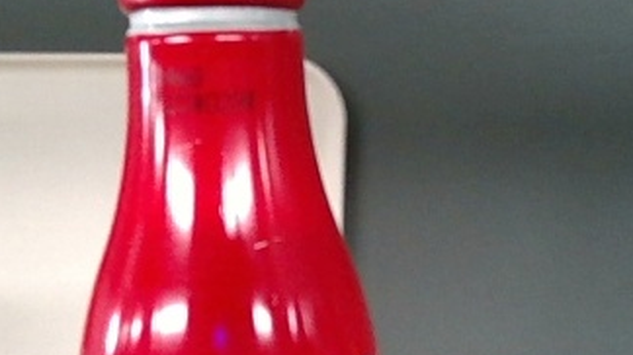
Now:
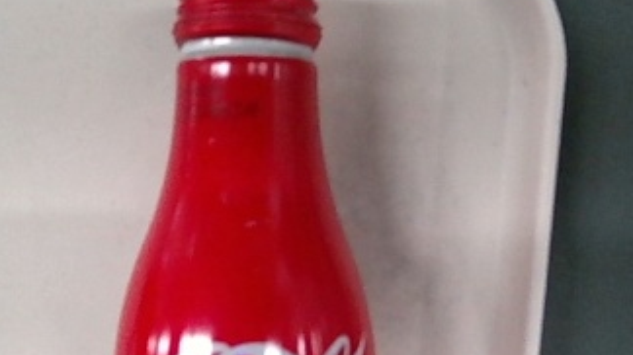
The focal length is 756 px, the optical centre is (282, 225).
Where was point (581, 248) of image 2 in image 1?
[356, 198]
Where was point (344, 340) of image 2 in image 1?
moved
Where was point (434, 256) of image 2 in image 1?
hidden
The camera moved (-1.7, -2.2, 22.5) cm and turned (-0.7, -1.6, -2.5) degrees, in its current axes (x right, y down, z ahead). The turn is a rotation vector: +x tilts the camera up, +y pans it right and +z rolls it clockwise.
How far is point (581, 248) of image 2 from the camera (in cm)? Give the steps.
In image 1: (356, 198)
Lens distortion: small
Without the rotation = (356, 198) rotated by (0.7, 1.6, 2.5) degrees = (379, 192)
Shift in x = 379 - 581 = -202 px
Pixels from centre = 379 - 282 = 97 px
Depth = (focal length * move right - pixels from centre * move ahead) / shift = (756 * (-1.7) - 97 * 22.5) / (-202) = (-1285.2 - 2182.5) / (-202) = -3467.7 / (-202) = 17.2 cm
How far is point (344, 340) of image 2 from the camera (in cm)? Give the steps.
In image 1: it moved, so can't triangulate
Depth ≈ 13.6 cm
